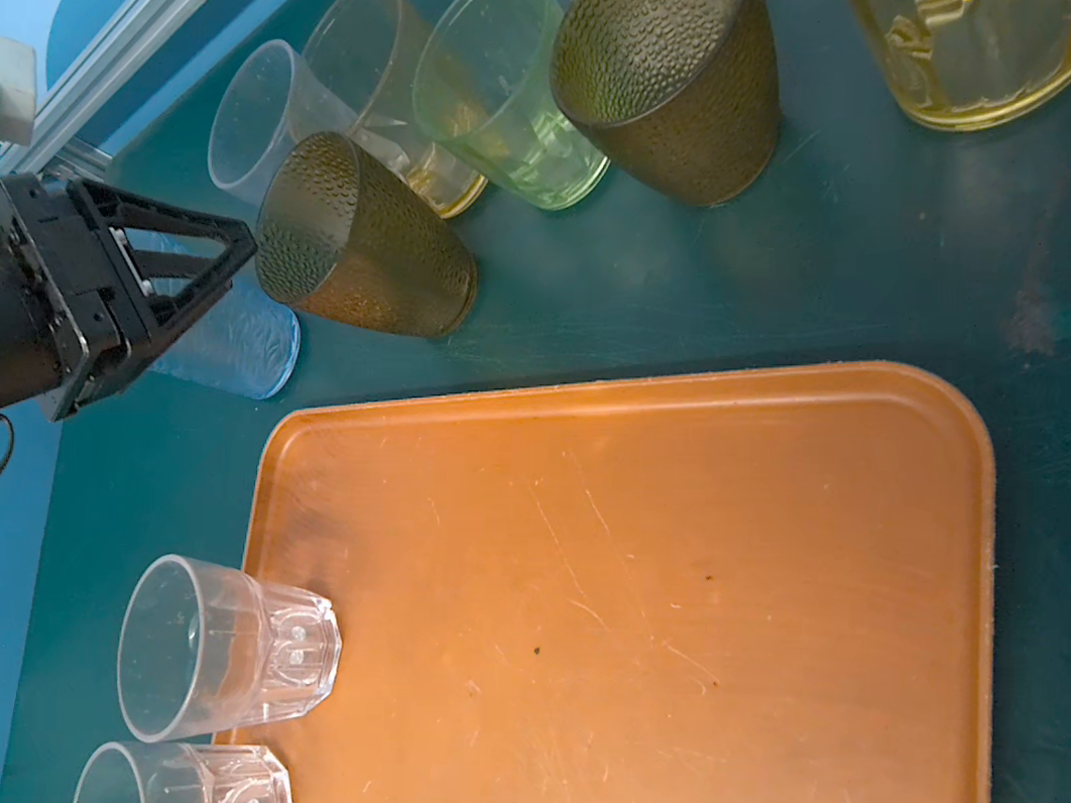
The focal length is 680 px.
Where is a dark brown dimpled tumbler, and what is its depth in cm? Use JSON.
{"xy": [665, 47], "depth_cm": 27.9}
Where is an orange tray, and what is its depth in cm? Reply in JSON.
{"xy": [659, 586], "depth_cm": 27.0}
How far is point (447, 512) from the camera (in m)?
0.35
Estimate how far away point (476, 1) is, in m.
0.30
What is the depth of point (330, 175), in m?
0.31
